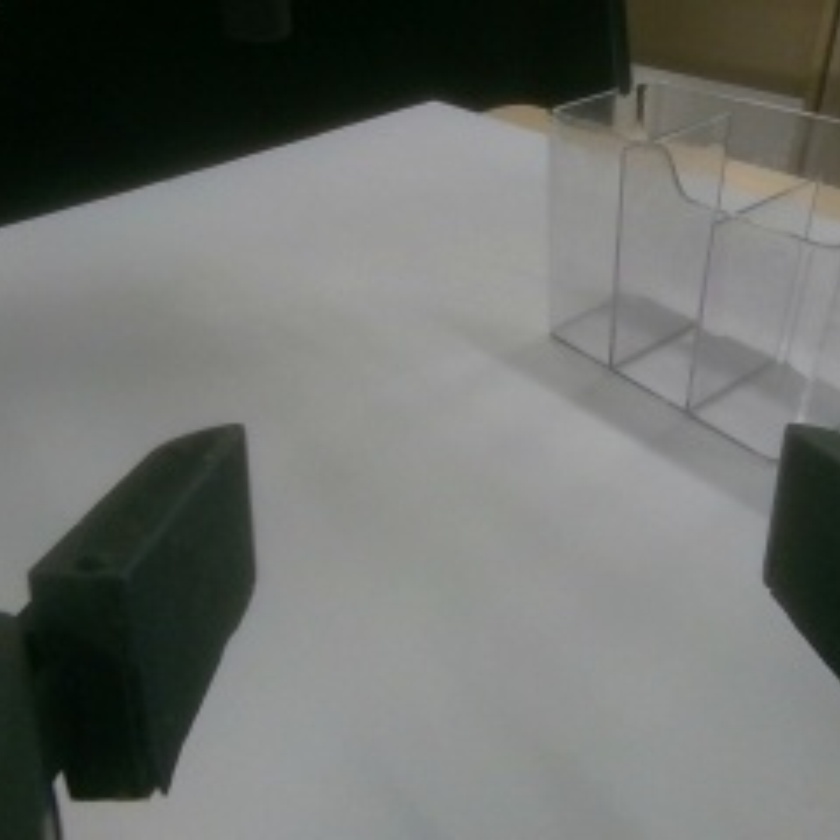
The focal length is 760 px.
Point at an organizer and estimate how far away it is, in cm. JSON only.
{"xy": [666, 246], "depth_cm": 27.2}
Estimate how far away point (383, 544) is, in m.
0.260
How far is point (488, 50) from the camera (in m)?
1.138
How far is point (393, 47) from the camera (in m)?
1.026
